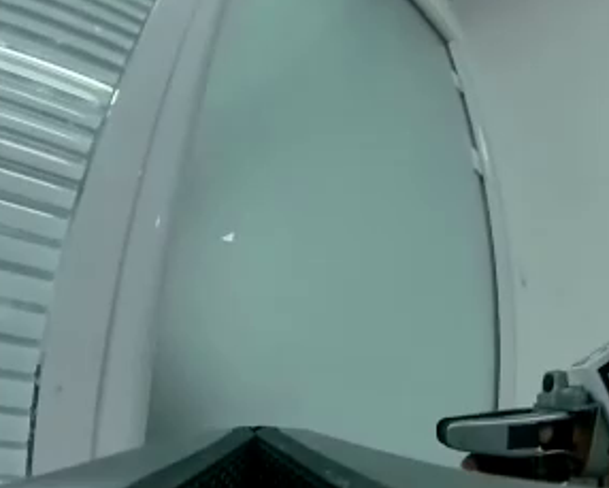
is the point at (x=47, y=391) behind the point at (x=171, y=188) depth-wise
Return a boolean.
false

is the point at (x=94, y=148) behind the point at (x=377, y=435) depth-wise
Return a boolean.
false

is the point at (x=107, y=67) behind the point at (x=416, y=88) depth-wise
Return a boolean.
false

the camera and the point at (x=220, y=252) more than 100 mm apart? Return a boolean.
true

